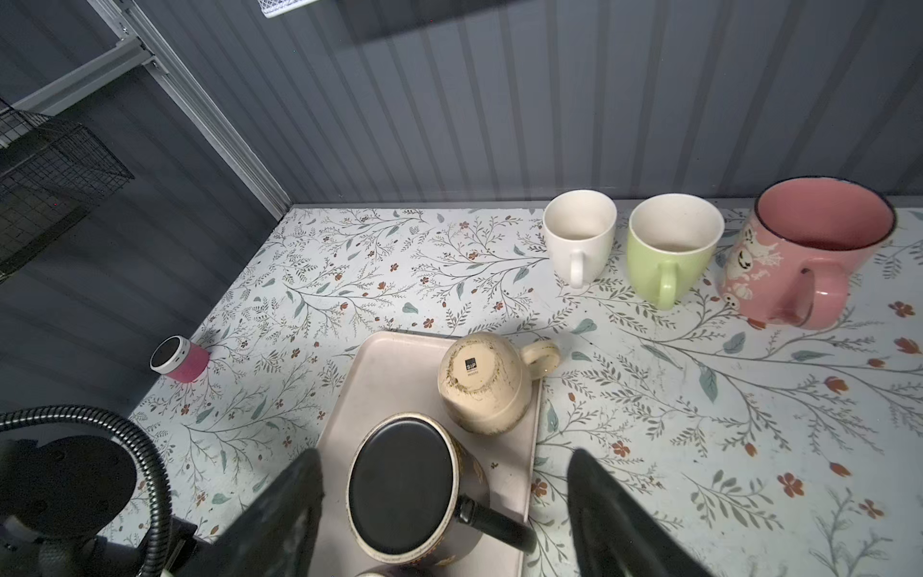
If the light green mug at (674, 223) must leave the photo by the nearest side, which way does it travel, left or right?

Right

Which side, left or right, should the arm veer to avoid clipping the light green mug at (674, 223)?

Left

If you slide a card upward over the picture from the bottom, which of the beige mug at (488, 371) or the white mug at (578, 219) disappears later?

The white mug

